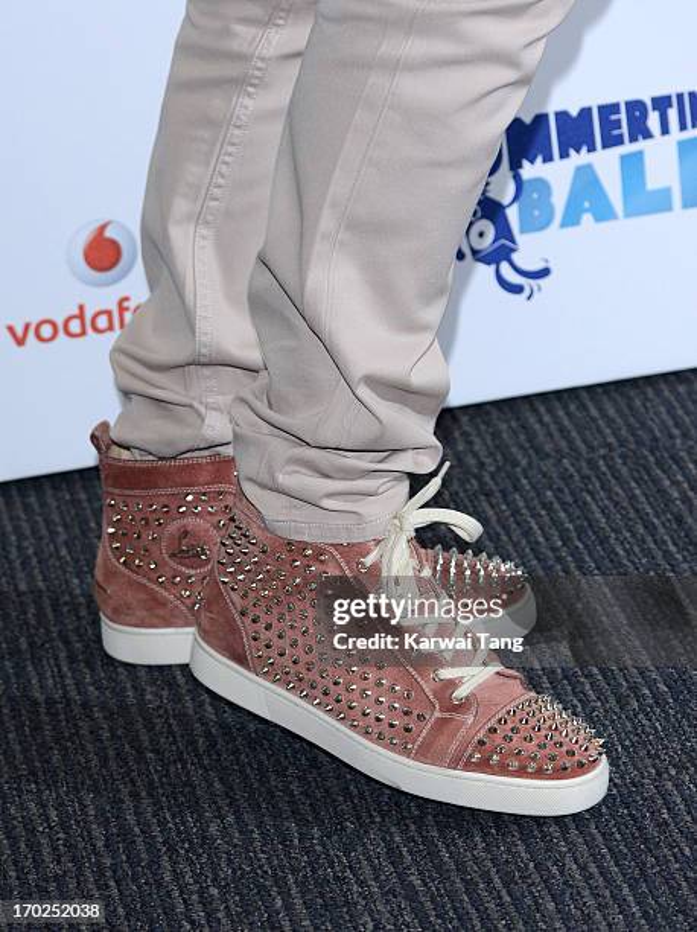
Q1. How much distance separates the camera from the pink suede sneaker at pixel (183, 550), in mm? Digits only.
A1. 1483

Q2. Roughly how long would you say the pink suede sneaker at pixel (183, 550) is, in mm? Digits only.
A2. 298

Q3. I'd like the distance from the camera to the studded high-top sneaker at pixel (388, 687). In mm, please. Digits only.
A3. 1402

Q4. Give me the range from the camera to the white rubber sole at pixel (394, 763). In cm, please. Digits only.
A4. 140

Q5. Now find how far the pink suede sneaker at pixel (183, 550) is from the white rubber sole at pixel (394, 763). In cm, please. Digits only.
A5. 21

